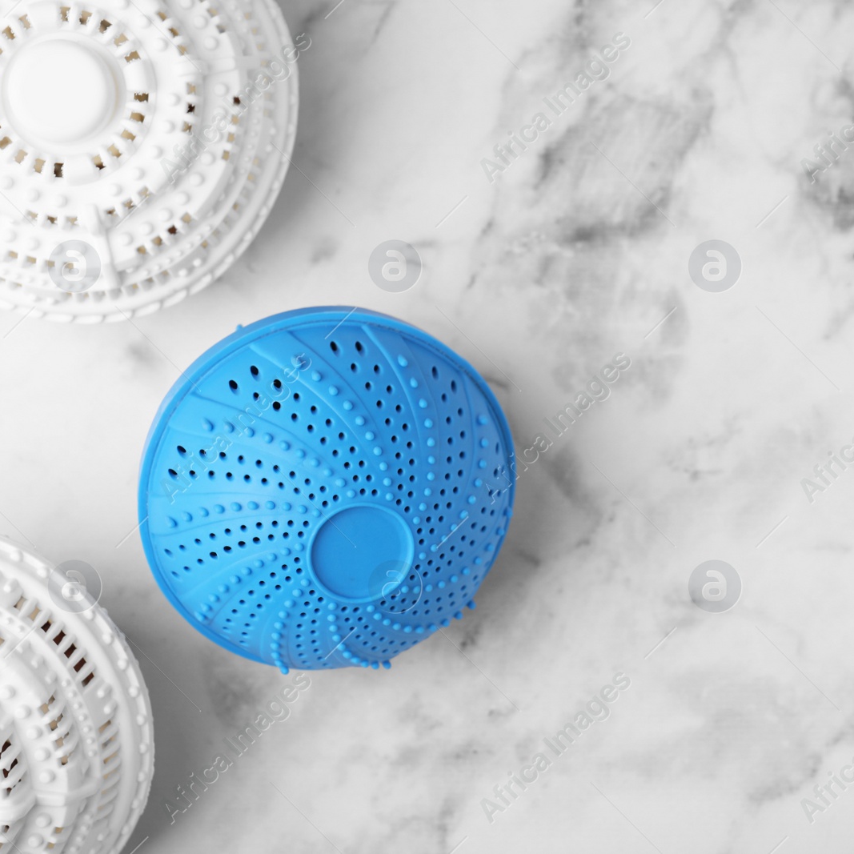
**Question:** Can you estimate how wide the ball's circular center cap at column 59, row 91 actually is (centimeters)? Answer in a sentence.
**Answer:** The real width of the ball's circular center cap at column 59, row 91 is roughly 2.8 centimeters.

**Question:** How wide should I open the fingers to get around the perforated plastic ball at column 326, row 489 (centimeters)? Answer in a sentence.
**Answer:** The width across the perforated plastic ball at column 326, row 489 works out to 9.9 centimeters.

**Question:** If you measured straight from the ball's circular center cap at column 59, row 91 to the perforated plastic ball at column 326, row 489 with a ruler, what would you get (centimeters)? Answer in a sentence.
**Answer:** distance from the ball's circular center cap at column 59, row 91 to the perforated plastic ball at column 326, row 489 is roughly 12.4 centimeters

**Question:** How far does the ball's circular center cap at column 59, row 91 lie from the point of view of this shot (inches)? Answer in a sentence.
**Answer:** The ball's circular center cap at column 59, row 91 lies at roughly 13.1 inches from the camera.

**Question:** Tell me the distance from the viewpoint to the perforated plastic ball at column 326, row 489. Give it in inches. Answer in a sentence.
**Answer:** The camera sees the perforated plastic ball at column 326, row 489 at a depth of 12.8 inches.

